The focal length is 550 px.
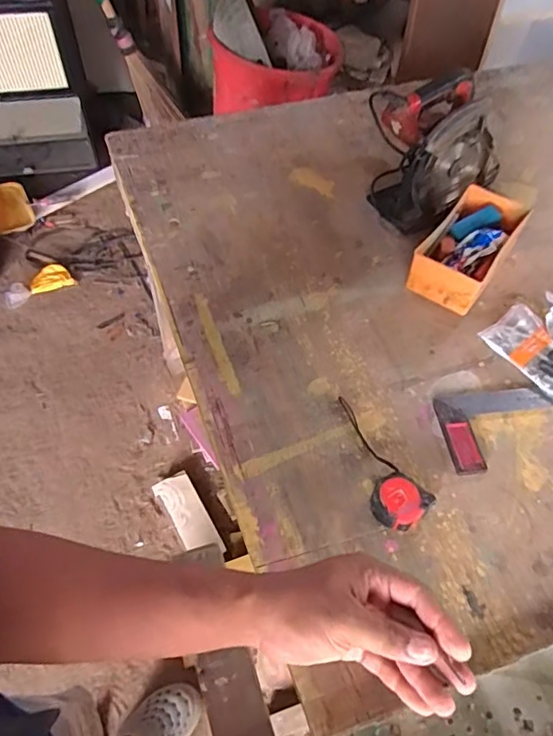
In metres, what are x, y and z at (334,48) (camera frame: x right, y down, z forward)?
(0.229, -1.263, 2.172)

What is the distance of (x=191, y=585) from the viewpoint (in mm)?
407

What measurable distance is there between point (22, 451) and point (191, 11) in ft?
6.77

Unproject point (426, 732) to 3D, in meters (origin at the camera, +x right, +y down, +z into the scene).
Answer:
(0.154, 0.373, 0.555)

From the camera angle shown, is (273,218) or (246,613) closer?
(246,613)

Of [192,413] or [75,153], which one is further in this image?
[75,153]

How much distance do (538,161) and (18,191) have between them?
213.3 cm

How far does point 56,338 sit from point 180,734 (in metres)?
1.37

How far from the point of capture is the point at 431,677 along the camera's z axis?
37.3cm

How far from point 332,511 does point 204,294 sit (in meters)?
0.44

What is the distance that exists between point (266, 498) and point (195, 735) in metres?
0.90

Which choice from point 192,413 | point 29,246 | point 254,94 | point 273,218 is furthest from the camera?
point 29,246

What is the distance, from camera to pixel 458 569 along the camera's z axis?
0.68 metres

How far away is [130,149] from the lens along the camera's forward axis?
3.942ft

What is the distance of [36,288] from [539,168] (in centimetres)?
178.7

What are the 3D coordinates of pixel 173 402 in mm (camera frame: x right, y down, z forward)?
(-335, 113, 1769)

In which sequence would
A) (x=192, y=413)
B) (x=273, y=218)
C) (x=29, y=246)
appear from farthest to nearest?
(x=29, y=246) > (x=192, y=413) > (x=273, y=218)

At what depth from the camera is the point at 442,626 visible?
0.38 metres

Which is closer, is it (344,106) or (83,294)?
(344,106)

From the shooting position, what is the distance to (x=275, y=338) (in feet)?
2.95

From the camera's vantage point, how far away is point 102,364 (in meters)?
1.94

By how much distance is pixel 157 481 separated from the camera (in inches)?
64.40

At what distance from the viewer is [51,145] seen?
2442 millimetres
